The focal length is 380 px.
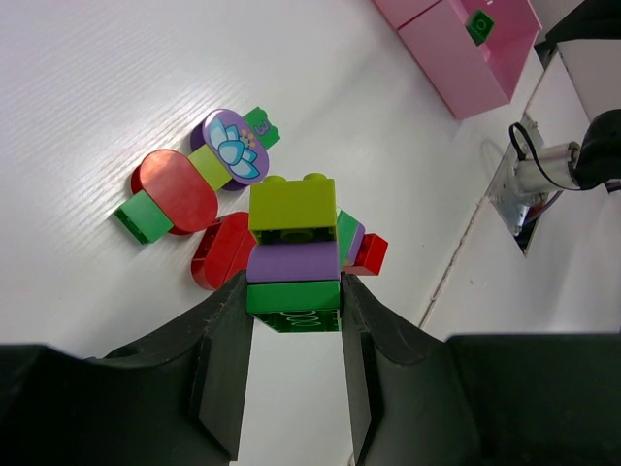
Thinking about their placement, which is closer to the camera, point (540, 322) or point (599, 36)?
point (599, 36)

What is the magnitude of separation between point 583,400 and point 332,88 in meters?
0.398

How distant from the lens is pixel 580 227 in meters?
0.707

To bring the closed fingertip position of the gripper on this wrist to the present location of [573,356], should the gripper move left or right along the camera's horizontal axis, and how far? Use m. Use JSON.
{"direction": "right", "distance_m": 0.029}

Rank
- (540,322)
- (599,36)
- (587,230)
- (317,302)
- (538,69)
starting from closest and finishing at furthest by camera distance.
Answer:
(317,302) < (599,36) < (540,322) < (538,69) < (587,230)

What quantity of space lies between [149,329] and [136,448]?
0.242m

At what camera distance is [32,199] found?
0.241m

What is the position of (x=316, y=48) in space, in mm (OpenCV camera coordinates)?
(3, -189, 386)

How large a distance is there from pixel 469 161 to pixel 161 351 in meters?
0.526

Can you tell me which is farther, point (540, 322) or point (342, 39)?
point (540, 322)

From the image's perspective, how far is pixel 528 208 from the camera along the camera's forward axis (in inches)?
23.37

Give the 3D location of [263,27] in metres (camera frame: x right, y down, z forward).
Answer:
(-0.047, -0.191, 0.351)

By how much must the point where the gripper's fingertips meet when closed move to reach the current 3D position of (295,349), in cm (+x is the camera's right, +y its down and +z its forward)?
(-1.0, 8.7, 19.4)

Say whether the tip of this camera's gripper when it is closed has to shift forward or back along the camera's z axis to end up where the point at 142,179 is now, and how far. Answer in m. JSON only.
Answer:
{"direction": "forward", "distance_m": 0.102}

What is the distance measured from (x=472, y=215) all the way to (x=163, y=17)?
42.5cm

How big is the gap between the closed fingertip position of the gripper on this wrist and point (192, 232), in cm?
14.8

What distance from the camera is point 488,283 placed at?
518mm

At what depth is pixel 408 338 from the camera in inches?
3.22

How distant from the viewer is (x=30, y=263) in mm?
238

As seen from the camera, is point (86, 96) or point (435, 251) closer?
point (86, 96)

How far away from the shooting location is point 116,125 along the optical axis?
0.896 ft

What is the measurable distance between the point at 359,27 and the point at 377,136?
124mm

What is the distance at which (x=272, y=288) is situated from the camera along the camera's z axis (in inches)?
5.04

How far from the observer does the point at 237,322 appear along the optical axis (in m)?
0.109

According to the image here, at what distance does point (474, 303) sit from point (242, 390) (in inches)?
17.56

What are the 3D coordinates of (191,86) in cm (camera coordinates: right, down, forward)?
(-10.0, -11.9, 30.8)

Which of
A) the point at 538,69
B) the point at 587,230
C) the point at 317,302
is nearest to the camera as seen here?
the point at 317,302
